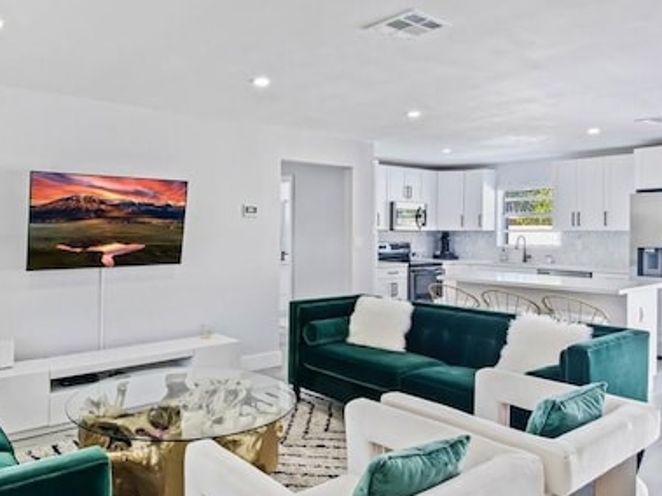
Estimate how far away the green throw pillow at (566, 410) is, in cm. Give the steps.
Edges: (525, 427), (605, 399)
Actual span ≈ 30.1 cm
Span in pixels = √((605 - 525)² + (427 - 399)²) = 85 px
Focal length ≈ 570 px
Depth = focal length · actual span / span in pixels = 570 · 30.1 / 85 = 201.8 cm
